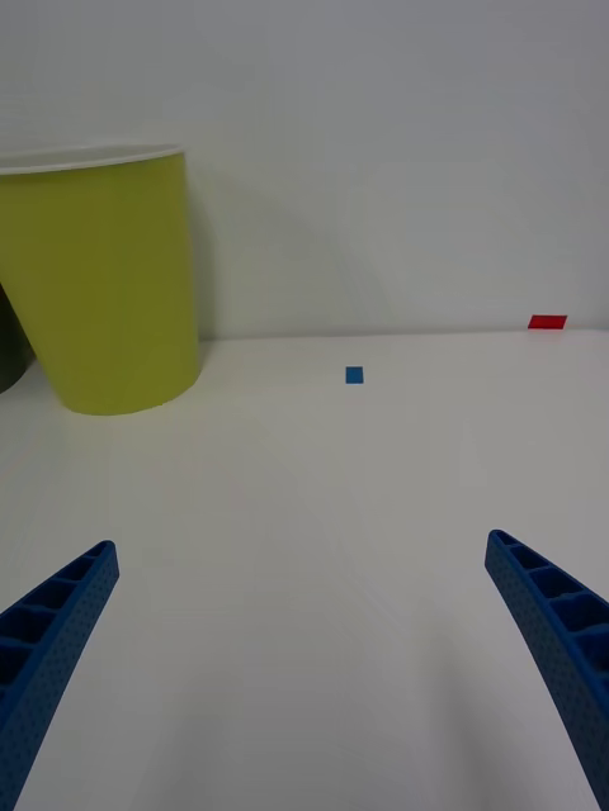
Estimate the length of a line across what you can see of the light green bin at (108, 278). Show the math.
True size ≈ 28.4 cm
Edge pixels: (88, 149), (106, 414)
Apparent size = sqrt((106 - 88)^2 + (414 - 149)^2) = 266 px
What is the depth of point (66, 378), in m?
0.48
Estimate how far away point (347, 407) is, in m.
0.49
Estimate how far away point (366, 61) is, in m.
0.48
